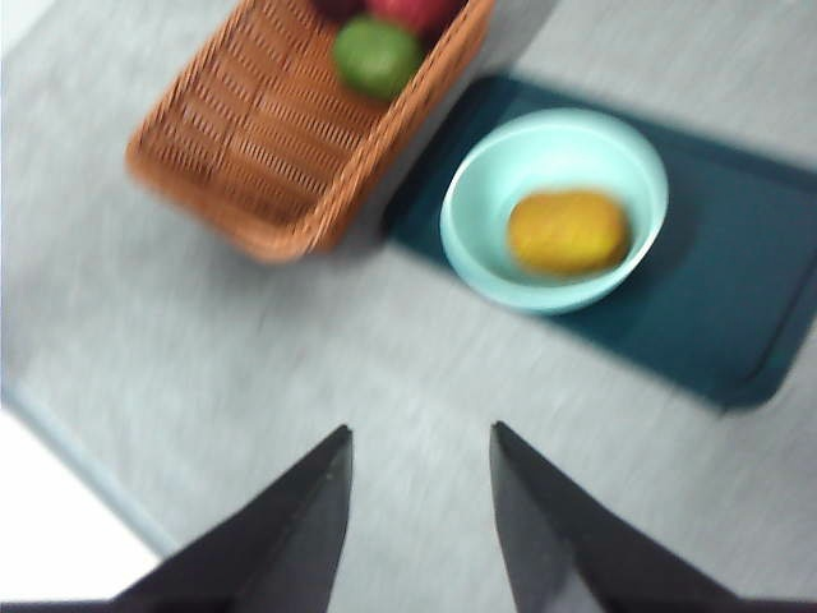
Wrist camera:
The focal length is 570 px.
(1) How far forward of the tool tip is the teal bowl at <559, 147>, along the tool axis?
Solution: The approach depth from the fingertips to the teal bowl at <559, 147> is about 10.5 inches.
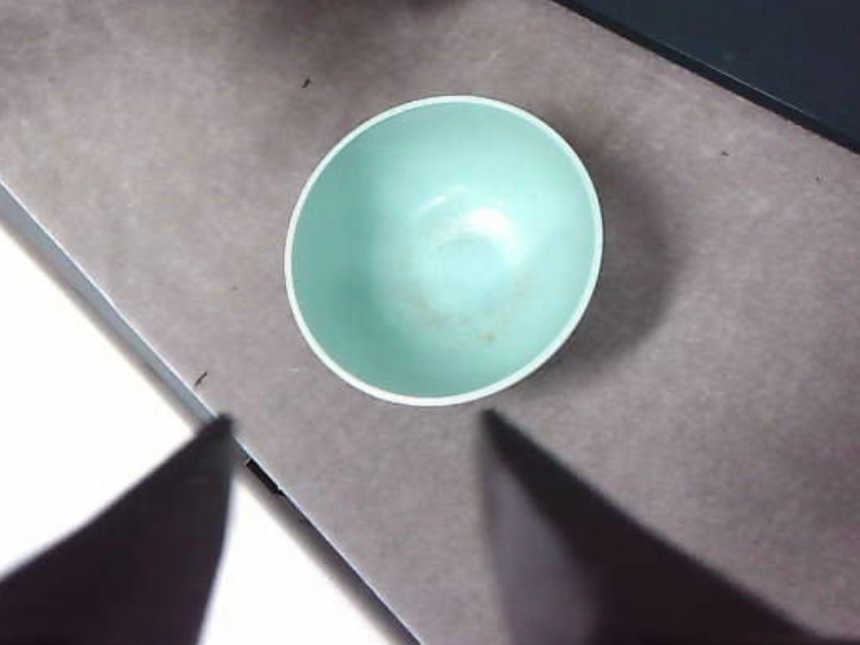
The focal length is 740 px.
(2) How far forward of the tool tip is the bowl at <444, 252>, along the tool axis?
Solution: The approach depth from the fingertips to the bowl at <444, 252> is about 8.1 inches.
